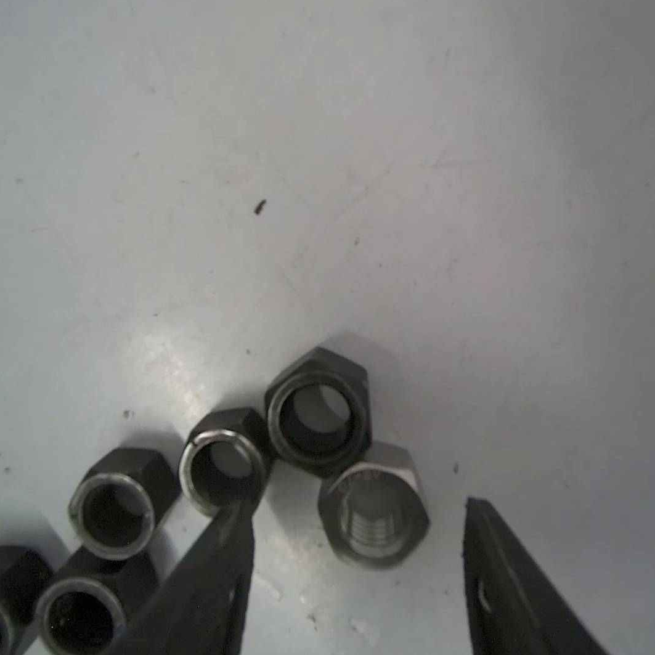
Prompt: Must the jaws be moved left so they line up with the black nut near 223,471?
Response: Yes.

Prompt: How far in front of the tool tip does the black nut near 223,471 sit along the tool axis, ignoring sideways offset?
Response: 1.0 cm.

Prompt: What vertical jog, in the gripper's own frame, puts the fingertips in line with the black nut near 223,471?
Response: 0.4 cm up.

